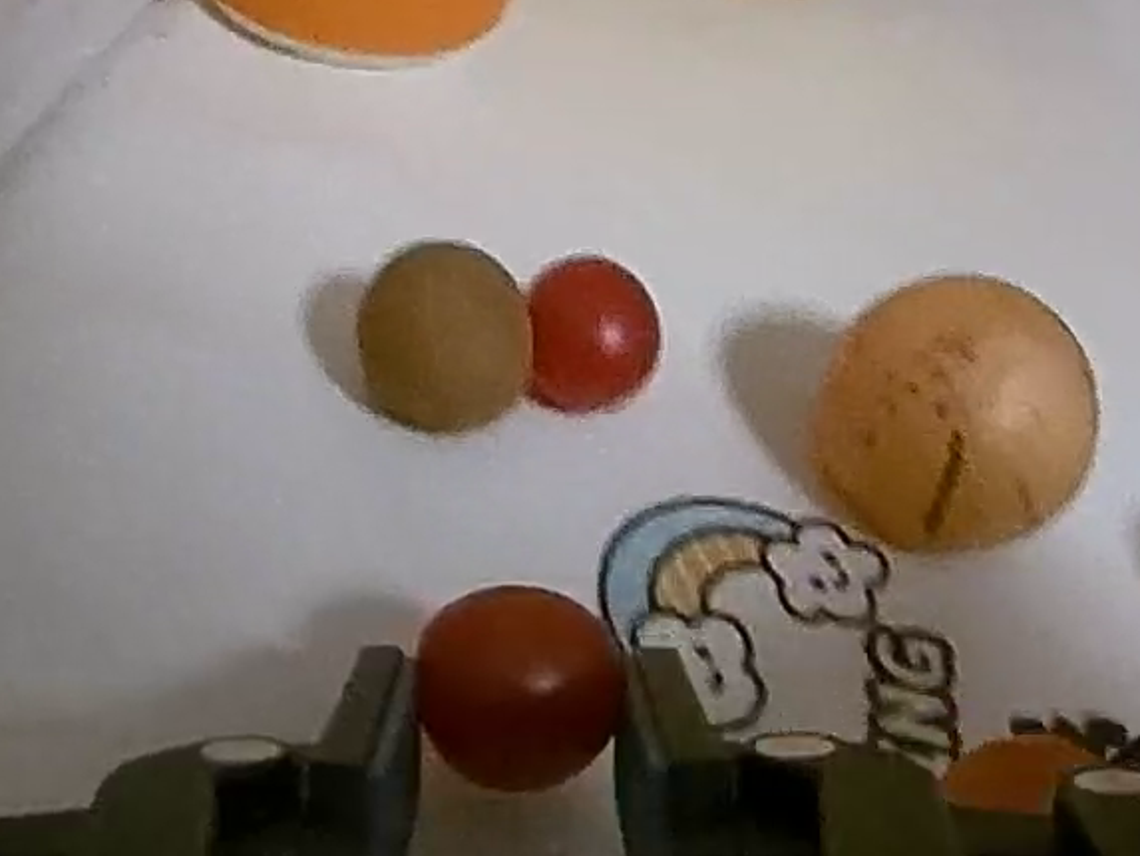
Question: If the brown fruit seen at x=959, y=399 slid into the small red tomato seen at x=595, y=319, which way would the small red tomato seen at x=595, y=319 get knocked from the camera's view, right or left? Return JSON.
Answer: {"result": "left"}

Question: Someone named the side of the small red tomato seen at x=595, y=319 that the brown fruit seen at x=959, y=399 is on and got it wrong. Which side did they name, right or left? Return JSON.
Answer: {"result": "left"}

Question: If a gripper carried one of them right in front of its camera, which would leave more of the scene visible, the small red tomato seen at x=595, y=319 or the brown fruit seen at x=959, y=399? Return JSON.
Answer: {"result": "the small red tomato"}

